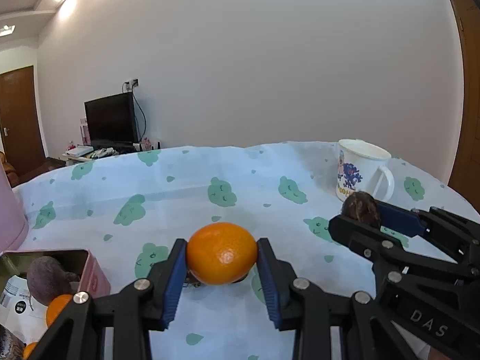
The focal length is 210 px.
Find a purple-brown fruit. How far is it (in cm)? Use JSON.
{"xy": [53, 277], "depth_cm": 13.3}
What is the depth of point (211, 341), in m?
0.136
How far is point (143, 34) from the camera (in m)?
1.287
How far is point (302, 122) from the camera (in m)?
1.155
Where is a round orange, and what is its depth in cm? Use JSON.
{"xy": [221, 252], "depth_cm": 10.1}
